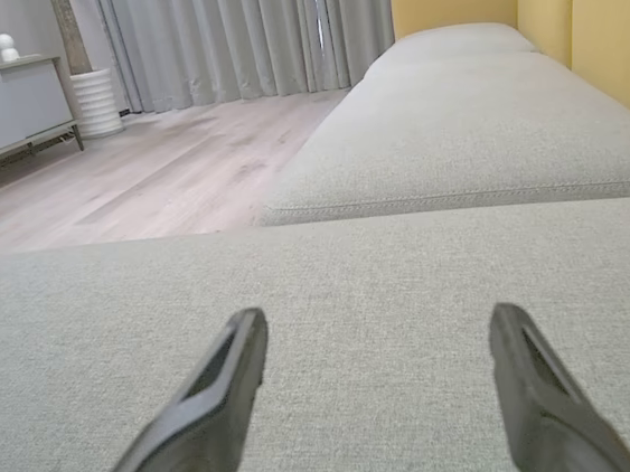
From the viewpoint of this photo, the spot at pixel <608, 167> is 0.61 metres away.
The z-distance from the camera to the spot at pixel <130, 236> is 1.74 metres.
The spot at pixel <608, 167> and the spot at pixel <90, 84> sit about 3.25 metres from each other.
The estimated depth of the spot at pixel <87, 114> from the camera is 3.34 metres.
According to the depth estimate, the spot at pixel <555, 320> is 0.28 metres from the camera.
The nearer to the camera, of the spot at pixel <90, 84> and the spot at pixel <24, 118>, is the spot at pixel <24, 118>.
